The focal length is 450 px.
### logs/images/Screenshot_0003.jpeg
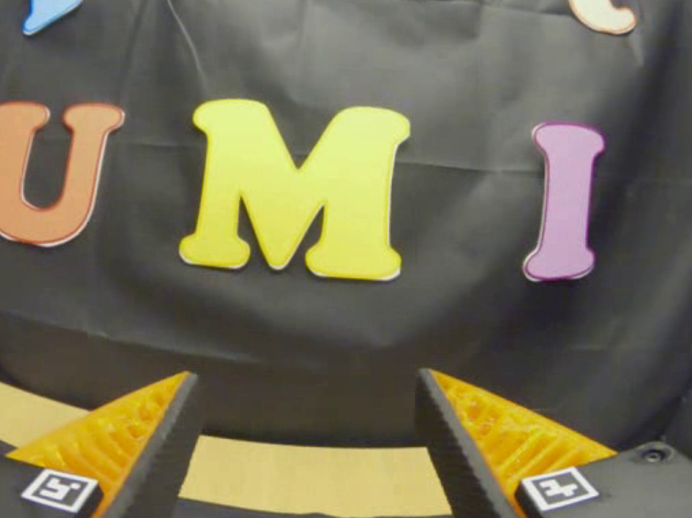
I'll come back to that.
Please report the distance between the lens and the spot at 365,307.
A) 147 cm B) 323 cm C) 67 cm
C
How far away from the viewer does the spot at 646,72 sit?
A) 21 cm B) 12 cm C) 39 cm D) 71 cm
D
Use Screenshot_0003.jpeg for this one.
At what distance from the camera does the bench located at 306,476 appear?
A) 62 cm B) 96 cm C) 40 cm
A
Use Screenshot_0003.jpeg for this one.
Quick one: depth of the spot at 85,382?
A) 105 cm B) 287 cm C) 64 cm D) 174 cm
C
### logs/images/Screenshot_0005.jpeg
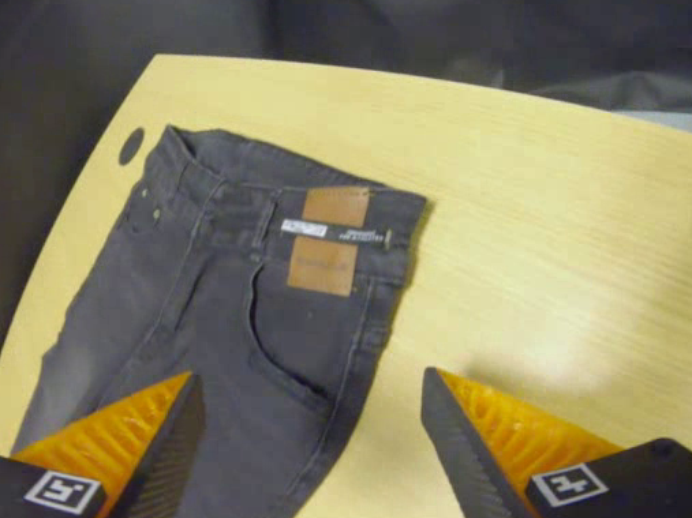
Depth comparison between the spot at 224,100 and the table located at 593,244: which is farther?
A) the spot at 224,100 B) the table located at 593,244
A
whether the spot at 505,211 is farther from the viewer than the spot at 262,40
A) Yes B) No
B
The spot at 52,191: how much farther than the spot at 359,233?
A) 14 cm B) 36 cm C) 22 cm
B
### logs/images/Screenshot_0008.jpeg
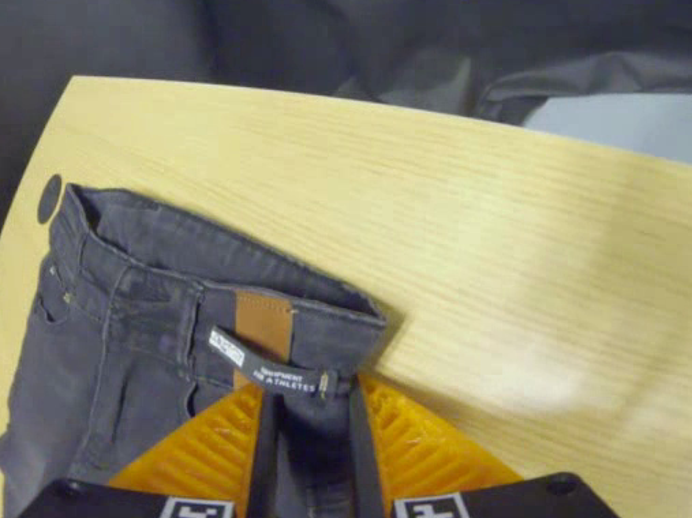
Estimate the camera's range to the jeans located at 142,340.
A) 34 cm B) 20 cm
B
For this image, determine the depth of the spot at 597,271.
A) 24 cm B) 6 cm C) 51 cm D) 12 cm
D
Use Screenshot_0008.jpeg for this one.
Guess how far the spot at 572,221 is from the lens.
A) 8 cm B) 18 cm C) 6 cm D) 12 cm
D
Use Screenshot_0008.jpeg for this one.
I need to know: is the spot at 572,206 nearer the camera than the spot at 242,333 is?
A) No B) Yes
B
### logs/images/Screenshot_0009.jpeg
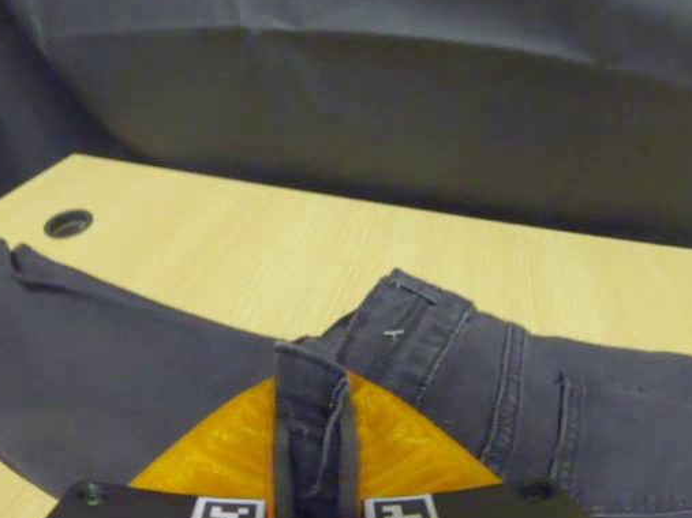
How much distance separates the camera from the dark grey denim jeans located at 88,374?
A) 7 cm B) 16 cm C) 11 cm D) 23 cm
D
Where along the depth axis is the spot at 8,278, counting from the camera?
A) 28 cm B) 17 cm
A
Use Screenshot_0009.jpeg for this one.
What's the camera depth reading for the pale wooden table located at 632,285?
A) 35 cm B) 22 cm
A
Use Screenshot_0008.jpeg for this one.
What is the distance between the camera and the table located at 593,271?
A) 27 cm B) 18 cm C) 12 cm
C
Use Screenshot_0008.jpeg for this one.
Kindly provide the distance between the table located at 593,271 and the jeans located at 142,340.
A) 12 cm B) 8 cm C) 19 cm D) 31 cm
C
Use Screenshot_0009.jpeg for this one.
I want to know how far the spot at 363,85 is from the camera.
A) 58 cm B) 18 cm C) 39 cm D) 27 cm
C
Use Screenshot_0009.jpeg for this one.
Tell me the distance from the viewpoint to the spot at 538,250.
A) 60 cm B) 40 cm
B
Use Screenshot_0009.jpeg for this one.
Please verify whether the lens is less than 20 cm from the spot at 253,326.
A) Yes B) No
B
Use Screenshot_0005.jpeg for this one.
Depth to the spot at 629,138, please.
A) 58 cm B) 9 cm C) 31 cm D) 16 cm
D
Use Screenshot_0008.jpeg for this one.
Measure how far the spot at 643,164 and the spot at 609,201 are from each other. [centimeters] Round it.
2 cm
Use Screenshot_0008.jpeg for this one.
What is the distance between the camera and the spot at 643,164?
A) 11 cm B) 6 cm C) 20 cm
A
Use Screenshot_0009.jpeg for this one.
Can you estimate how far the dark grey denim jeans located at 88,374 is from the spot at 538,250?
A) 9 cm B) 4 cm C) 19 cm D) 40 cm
D
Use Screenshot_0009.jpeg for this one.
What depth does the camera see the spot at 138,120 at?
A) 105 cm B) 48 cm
B
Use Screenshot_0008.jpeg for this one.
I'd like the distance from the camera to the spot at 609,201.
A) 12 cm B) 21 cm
A
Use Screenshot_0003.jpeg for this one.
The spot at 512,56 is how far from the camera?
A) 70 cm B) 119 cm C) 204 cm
A
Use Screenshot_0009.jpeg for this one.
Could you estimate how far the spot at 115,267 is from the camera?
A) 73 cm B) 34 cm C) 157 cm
B
